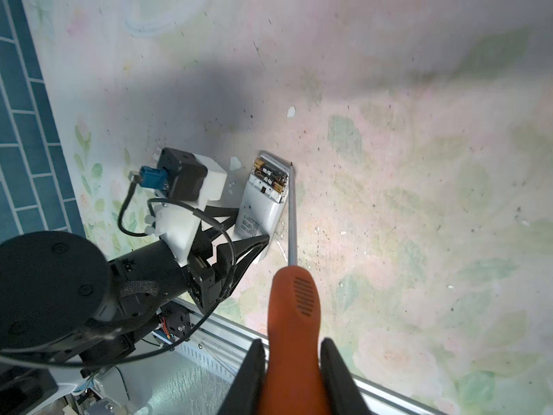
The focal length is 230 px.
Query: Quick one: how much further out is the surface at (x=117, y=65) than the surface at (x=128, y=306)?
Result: It's 18.8 centimeters farther away.
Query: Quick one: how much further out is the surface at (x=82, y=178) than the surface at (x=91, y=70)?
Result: It's 11.2 centimeters farther away.
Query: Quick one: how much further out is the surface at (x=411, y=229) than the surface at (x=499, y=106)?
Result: It's 5.0 centimeters farther away.
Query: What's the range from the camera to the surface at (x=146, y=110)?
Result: Approximately 38.0 centimeters.
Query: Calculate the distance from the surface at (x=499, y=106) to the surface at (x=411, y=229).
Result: Close to 11.3 centimeters.
